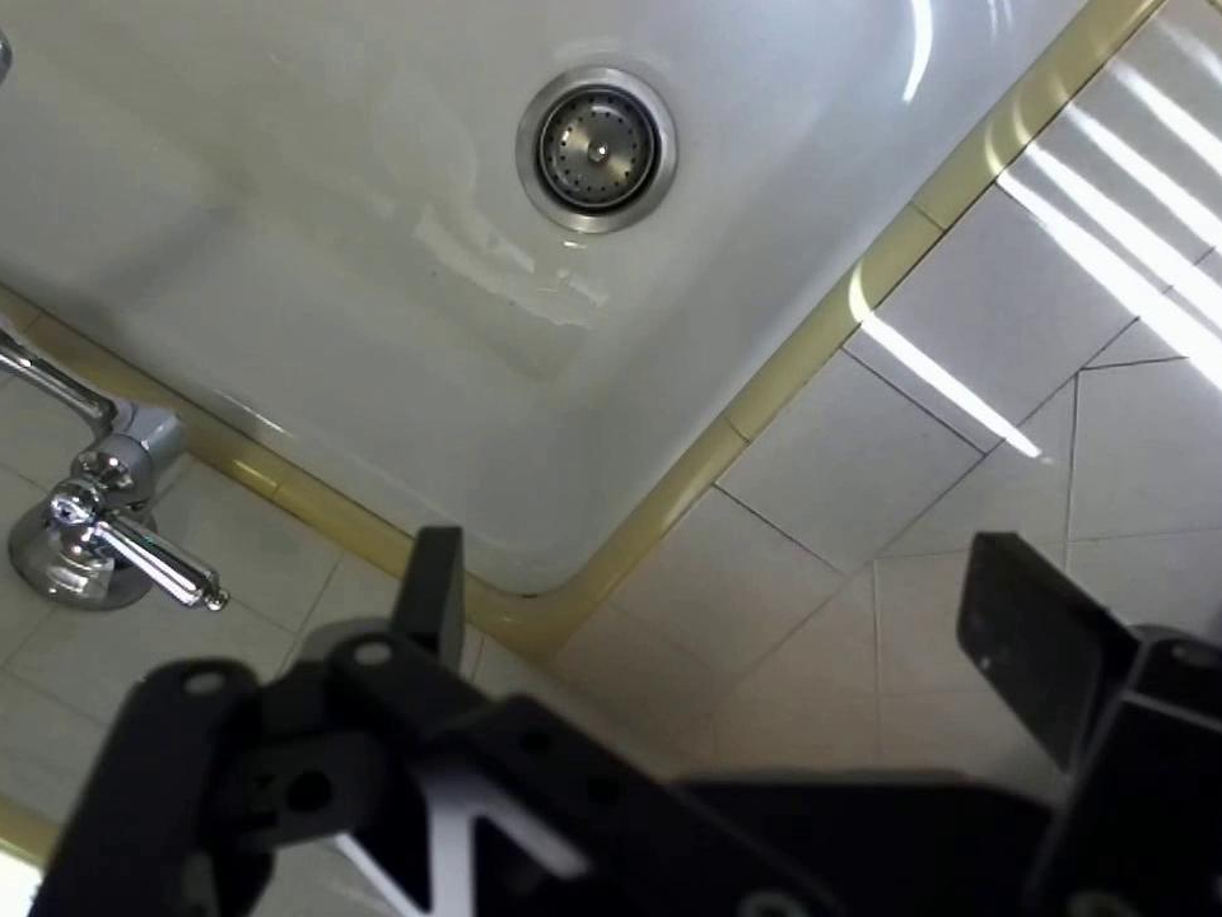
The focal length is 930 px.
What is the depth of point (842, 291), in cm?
51.6
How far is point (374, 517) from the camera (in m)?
0.628
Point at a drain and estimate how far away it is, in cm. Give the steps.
Pixel: (597, 129)
Edge pixels: (595, 68), (595, 232)
Apparent span = 232 - 68 = 164 px
Real span ≈ 11.0 cm
Distance = focal length × real span / apparent span = 930 × 11.0 / 164 = 62.4 cm
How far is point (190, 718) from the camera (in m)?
0.100
